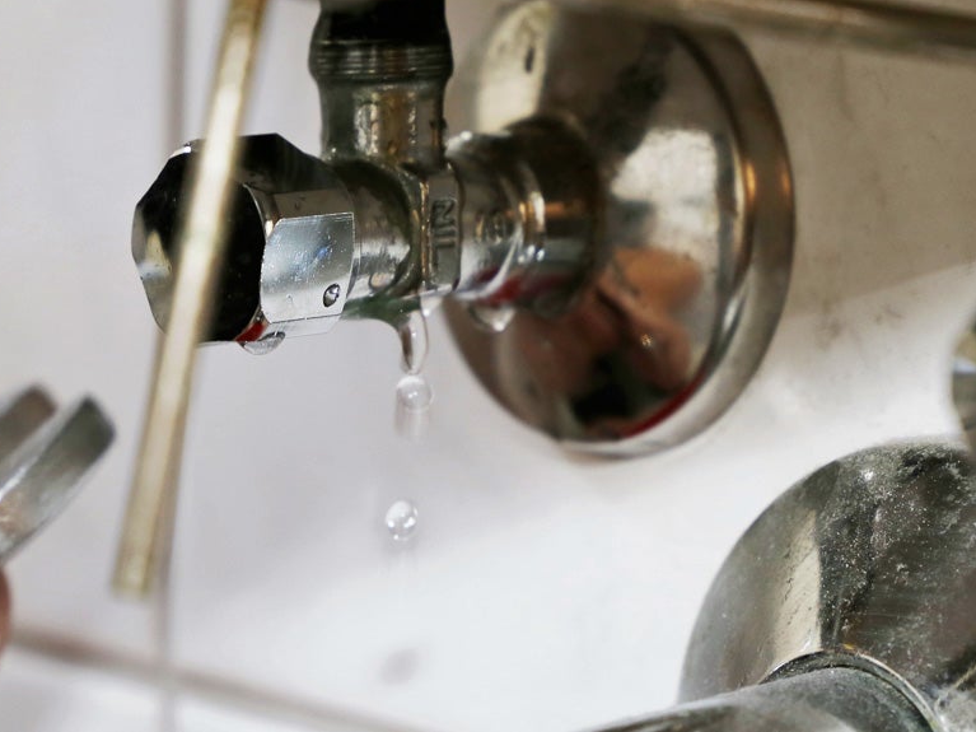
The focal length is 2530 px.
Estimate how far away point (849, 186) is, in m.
0.397
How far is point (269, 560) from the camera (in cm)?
49.8
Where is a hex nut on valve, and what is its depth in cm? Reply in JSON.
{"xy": [258, 243], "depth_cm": 34.8}
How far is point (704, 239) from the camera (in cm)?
39.9
